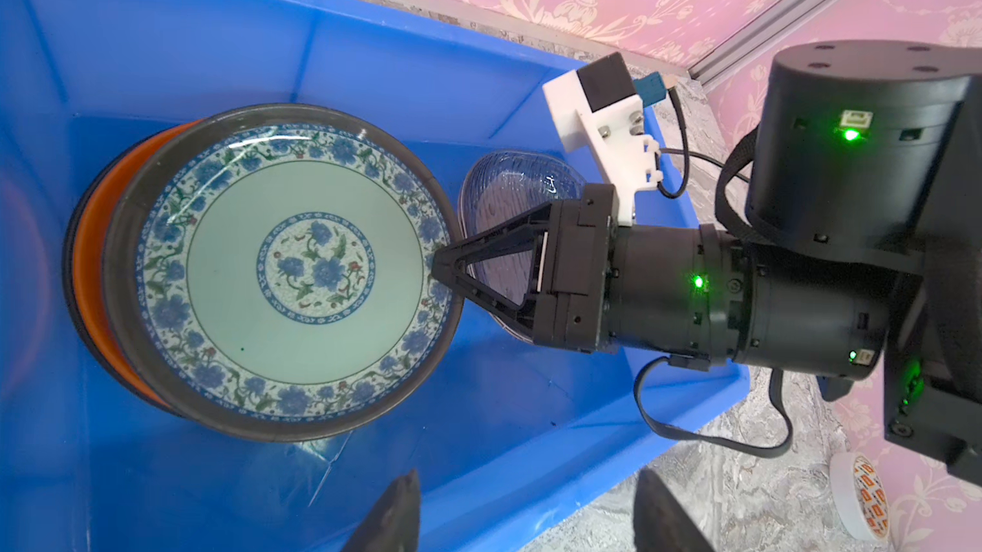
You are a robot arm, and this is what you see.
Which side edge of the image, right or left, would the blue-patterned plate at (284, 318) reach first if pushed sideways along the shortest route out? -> left
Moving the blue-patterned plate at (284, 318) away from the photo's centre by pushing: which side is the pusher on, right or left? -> right
